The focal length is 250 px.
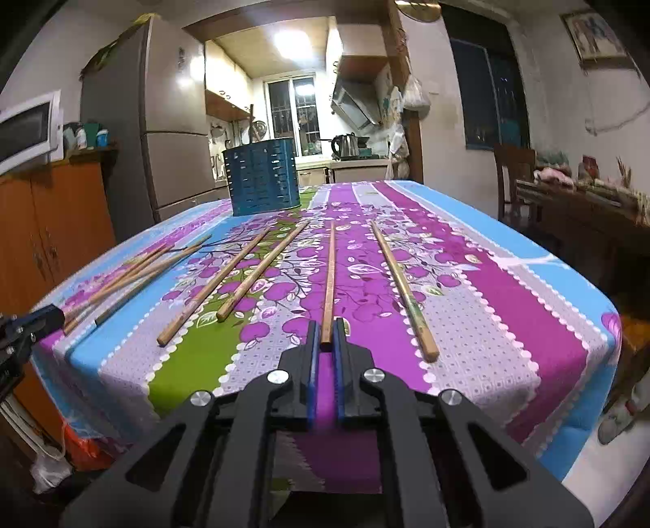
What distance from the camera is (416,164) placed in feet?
4.798

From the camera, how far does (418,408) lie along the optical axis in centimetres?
6.8

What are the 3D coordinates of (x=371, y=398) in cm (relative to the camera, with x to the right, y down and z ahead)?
(1.5, 4.2, 7.3)

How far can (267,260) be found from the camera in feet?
0.773

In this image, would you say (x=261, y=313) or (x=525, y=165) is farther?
(x=525, y=165)

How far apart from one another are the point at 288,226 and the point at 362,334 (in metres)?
0.255

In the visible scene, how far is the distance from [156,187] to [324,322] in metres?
1.086

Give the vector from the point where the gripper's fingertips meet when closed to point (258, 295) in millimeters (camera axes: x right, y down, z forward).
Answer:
(-52, -16, 56)

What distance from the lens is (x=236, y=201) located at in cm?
47.6

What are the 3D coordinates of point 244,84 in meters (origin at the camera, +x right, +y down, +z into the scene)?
(-1.091, -2.452, 2.512)

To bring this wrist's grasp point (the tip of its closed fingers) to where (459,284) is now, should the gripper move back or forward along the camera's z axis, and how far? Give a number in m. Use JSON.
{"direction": "forward", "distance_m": 0.036}

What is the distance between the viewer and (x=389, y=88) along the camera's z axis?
5.285ft

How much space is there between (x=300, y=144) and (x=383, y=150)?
1725mm

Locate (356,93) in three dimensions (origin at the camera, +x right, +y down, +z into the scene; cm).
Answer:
(29.5, -172.1, 200.0)

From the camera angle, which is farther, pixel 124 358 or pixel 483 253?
pixel 483 253

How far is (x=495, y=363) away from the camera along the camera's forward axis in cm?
9.5

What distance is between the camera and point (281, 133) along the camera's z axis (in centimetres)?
334.0

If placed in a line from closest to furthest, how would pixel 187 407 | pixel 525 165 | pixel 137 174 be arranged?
pixel 187 407
pixel 137 174
pixel 525 165

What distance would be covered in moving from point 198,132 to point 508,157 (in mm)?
2117

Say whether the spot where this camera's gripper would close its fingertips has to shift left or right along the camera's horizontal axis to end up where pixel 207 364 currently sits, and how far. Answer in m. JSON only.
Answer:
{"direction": "left", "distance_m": 0.066}

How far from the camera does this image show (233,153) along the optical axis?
430mm

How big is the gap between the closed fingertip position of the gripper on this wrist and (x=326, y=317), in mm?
17

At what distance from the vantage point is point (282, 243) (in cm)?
27.8

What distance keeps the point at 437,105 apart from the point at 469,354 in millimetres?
1749

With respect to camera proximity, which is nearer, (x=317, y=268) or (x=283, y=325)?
(x=283, y=325)

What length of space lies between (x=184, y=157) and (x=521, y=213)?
91.32 inches

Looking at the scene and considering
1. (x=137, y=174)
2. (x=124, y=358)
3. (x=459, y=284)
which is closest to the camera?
(x=124, y=358)
